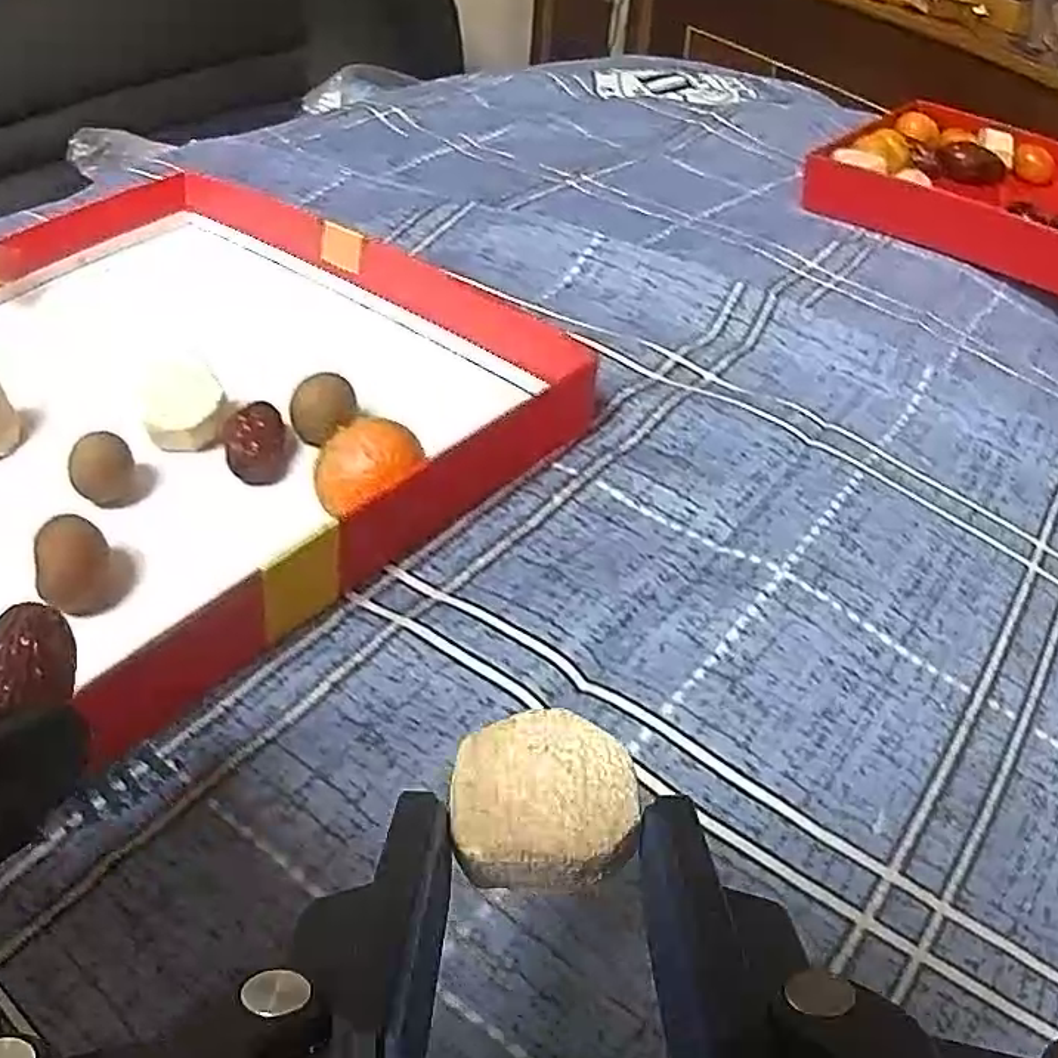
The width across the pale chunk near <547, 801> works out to 2.6 cm.
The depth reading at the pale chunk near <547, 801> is 11.7 cm.
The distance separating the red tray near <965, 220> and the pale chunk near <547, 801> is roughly 45.2 cm.
